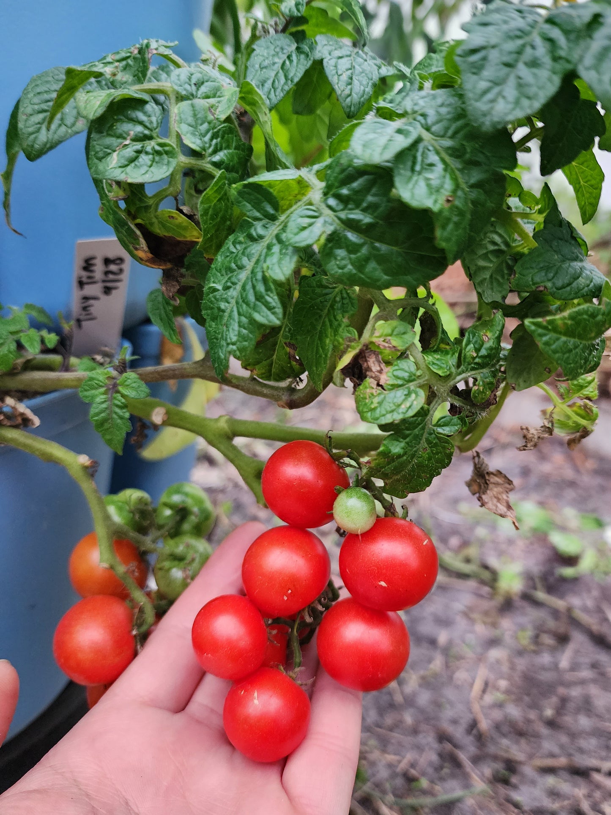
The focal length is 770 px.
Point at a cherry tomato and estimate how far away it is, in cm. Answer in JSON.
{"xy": [388, 565], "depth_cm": 18.2}
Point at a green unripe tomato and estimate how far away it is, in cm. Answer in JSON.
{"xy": [180, 564], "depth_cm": 23.1}
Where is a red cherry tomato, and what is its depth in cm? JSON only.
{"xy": [362, 646], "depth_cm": 19.1}
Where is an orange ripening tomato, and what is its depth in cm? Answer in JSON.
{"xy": [102, 574], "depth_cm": 21.9}
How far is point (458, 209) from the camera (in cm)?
14.7
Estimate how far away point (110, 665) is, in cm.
20.9
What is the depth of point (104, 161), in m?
0.168
